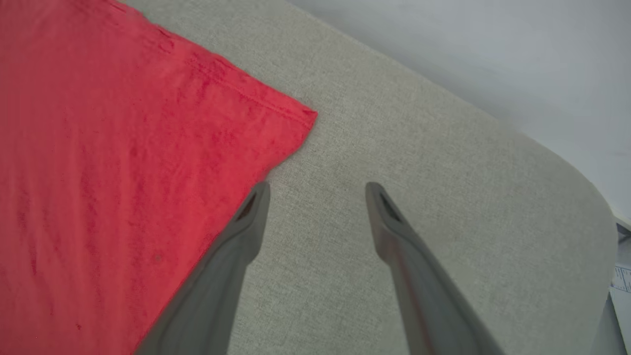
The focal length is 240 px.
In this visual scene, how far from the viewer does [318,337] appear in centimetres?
19.5

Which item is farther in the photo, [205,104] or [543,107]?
[543,107]

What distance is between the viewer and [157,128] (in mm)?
196

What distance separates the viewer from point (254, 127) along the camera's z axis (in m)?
0.206

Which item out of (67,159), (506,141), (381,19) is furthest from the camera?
(381,19)

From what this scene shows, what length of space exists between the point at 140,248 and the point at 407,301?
203 millimetres

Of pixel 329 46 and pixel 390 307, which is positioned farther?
pixel 329 46

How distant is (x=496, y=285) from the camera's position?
0.219m

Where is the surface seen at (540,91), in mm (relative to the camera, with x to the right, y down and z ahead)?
(351, -129, 357)

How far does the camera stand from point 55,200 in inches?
7.15

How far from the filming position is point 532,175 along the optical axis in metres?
0.245

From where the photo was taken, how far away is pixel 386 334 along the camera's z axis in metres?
0.202

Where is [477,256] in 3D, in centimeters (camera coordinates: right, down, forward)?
(15.2, 7.5, 21.9)

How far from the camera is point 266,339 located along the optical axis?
190 millimetres

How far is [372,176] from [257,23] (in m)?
0.179

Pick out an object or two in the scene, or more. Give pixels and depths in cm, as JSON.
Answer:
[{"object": "pale wall", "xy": [443, 39], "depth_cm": 35.8}]

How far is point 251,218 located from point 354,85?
0.183 meters

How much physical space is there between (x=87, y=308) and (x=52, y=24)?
247 millimetres
